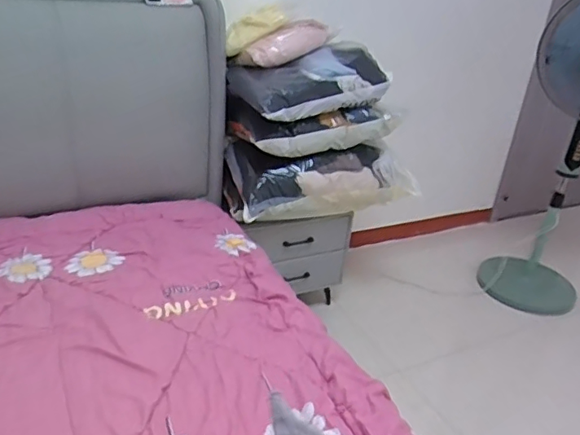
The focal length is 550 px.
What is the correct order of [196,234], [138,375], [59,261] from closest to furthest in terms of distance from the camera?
[138,375] < [59,261] < [196,234]

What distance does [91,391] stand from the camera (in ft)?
3.54

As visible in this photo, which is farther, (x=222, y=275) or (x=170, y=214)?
(x=170, y=214)

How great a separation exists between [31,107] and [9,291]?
22.93 inches

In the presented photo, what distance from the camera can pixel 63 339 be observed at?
1.19 metres

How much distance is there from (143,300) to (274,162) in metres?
0.64

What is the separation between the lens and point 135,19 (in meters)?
1.65

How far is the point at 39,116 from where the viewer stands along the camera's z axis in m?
1.62

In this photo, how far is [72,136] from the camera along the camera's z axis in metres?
1.68

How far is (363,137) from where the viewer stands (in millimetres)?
1872

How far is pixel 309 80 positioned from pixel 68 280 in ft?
3.01

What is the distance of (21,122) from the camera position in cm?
159.8

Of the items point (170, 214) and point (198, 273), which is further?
point (170, 214)

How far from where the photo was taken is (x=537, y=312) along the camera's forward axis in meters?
2.37

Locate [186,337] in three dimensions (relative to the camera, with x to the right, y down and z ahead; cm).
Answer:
(-23.9, 27.7, 125.3)

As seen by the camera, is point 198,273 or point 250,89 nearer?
point 198,273

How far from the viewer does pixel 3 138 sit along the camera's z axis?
1582 millimetres

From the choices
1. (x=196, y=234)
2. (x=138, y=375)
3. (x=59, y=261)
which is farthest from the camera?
(x=196, y=234)

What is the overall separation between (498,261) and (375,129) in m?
0.97

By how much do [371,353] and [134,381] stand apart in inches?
45.54

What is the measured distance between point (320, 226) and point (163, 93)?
28.09 inches

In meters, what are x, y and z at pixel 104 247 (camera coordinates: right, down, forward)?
(-0.526, 0.084, 1.538)

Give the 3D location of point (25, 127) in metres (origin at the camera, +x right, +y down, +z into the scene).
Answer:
(-0.786, -0.268, 1.607)
